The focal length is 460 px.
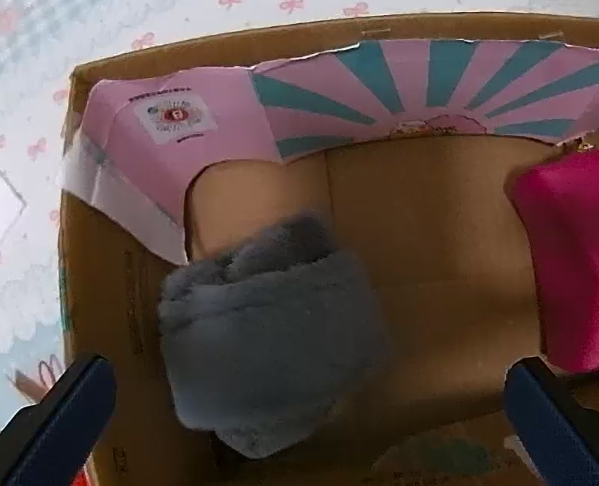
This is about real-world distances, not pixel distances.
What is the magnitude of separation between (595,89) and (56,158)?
0.970 feet

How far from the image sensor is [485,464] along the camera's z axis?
15.3cm

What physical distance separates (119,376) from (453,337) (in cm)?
15.4

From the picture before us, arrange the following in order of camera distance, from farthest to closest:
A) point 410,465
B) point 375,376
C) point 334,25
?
1. point 375,376
2. point 410,465
3. point 334,25

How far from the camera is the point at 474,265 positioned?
0.222 meters

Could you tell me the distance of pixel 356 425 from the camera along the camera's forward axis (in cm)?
21.3

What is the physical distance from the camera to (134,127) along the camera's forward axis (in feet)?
0.580

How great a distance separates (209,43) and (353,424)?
0.589 ft

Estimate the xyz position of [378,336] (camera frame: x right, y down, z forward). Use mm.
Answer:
(30, 35, 172)

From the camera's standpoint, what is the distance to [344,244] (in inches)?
8.99

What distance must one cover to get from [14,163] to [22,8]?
0.131 meters

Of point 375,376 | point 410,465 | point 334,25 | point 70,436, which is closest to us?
point 70,436

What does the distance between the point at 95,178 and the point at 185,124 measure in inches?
2.01

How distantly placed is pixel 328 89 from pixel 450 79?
50 mm

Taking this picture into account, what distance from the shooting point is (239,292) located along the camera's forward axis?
0.527ft

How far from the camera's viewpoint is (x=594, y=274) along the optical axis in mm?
173

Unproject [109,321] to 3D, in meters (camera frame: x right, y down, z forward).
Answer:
(-0.067, 0.028, 0.154)

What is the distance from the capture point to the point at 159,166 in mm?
201

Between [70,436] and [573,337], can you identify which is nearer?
[70,436]

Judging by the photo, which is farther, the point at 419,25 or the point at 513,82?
the point at 513,82

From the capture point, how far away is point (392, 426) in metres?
0.211

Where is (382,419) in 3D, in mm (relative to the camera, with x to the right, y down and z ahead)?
(40, 86, 212)
